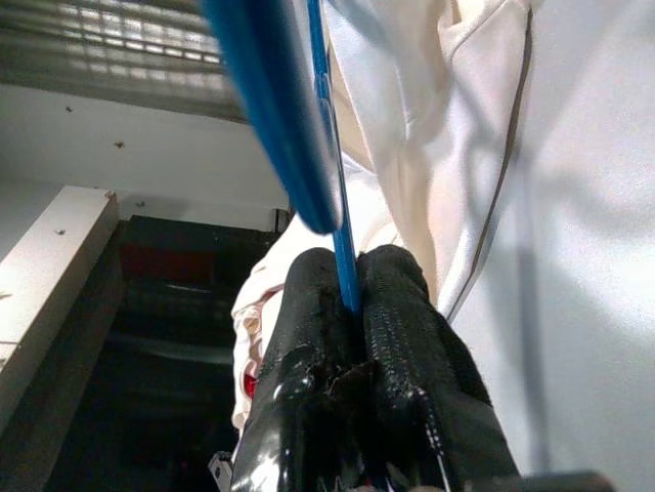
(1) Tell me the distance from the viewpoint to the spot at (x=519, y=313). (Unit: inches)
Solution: Approximately 5.7 inches.
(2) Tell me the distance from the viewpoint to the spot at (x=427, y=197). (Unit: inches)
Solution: Approximately 8.1 inches.
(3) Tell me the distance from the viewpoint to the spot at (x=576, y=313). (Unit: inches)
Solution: Approximately 4.6 inches.
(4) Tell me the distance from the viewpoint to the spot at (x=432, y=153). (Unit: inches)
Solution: Approximately 7.8 inches.
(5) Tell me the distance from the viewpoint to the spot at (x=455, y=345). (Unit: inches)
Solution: Approximately 2.6 inches.
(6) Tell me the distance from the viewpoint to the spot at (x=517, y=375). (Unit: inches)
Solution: Approximately 5.6 inches.
